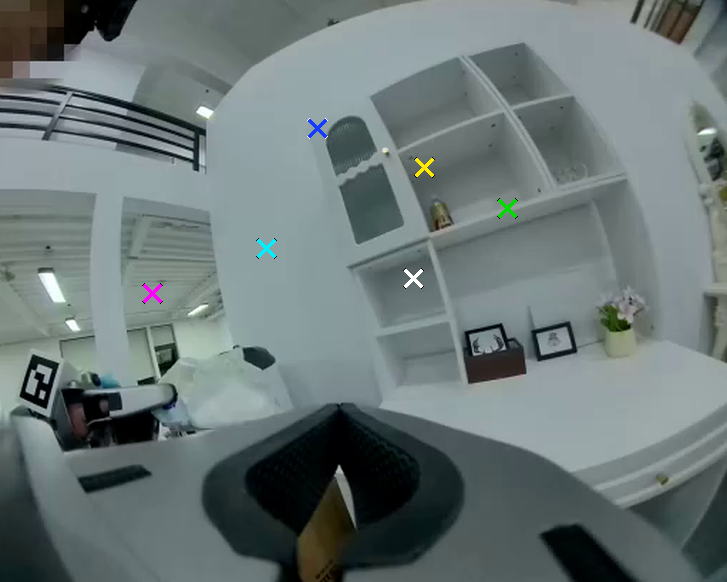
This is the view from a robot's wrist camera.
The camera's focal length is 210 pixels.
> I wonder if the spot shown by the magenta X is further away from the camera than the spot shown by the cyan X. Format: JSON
{"estimate": true}
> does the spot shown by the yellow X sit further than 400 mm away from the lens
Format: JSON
{"estimate": true}
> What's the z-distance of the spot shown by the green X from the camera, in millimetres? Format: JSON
{"estimate_mm": 551}
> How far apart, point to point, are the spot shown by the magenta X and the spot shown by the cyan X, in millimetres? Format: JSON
{"estimate_mm": 4144}
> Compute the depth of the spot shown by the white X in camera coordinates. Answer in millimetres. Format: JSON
{"estimate_mm": 907}
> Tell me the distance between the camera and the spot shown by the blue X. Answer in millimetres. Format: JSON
{"estimate_mm": 801}
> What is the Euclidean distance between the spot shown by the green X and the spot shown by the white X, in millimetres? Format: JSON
{"estimate_mm": 451}
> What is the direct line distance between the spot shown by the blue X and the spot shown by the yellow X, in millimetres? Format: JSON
{"estimate_mm": 482}
